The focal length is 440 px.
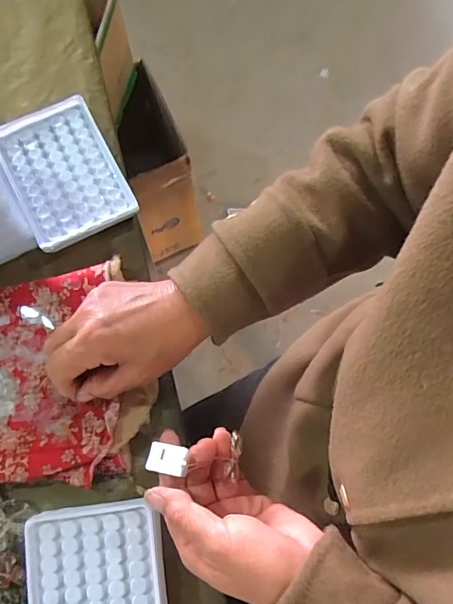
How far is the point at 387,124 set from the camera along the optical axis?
32.9 cm

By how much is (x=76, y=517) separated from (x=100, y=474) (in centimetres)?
4.2

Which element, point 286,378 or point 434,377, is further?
point 286,378

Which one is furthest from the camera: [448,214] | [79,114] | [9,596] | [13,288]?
[79,114]

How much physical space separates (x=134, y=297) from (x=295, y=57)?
125.7 cm

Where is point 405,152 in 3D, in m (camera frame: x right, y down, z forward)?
(0.115, -0.091, 0.305)

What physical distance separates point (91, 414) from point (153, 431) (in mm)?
52

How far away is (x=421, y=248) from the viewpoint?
21.6 centimetres

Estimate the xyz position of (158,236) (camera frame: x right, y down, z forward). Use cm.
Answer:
(-16.1, -14.0, 107.1)

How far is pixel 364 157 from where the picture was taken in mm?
339

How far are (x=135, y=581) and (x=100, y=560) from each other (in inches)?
1.16

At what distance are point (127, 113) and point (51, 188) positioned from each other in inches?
26.15

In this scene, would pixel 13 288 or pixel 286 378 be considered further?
pixel 286 378

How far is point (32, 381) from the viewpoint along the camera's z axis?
1.167 feet

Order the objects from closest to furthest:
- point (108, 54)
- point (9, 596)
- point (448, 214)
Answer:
1. point (448, 214)
2. point (9, 596)
3. point (108, 54)

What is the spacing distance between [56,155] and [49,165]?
11mm

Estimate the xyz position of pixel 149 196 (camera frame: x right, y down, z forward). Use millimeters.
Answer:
(-157, -199, 941)

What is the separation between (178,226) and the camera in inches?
42.17

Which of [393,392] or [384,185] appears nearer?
[393,392]

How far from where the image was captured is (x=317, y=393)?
0.41m

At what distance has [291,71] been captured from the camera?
53.46 inches

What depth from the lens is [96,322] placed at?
30.2cm

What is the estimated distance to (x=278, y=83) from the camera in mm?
1349
